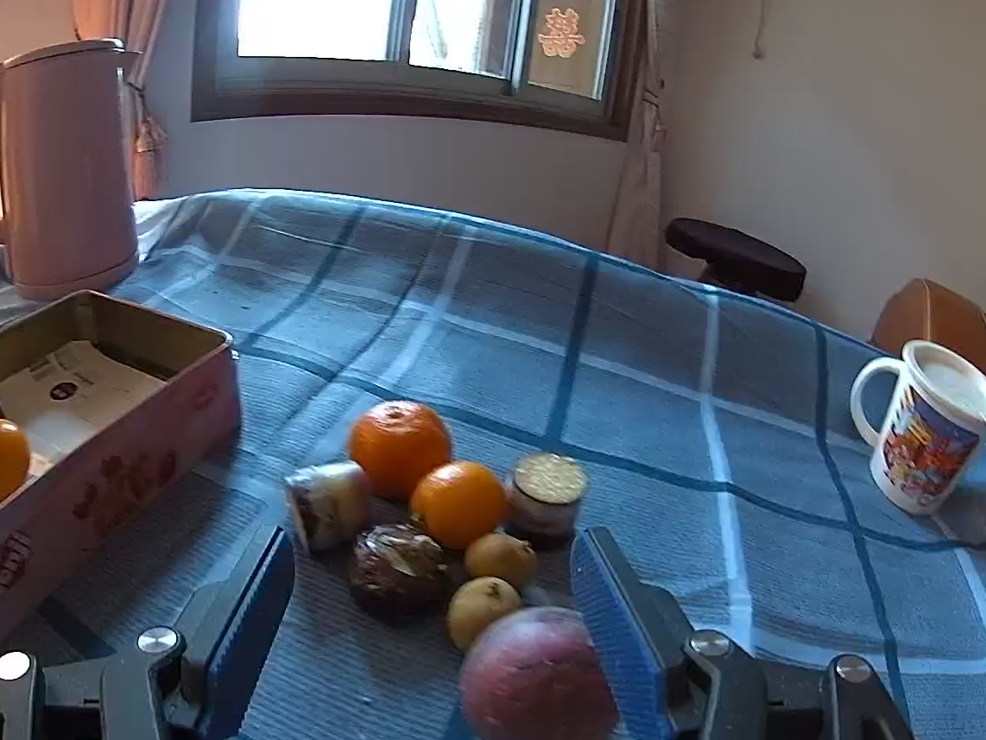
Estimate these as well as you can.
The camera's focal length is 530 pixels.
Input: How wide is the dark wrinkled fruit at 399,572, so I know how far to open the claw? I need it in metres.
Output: 0.037 m
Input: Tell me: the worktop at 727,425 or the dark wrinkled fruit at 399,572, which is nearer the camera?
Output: the dark wrinkled fruit
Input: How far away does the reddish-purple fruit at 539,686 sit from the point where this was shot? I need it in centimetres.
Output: 12.6 cm
